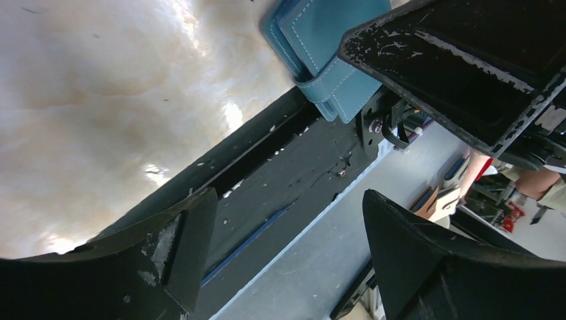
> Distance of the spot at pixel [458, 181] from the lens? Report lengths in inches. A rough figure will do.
about 24 inches
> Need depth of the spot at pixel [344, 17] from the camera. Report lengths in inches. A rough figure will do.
about 6 inches
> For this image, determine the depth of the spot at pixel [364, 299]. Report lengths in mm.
about 727 millimeters
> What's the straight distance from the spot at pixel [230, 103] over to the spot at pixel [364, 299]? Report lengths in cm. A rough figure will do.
about 72 centimeters
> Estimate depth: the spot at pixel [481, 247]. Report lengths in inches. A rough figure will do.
about 3 inches
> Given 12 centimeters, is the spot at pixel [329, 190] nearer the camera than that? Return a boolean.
false
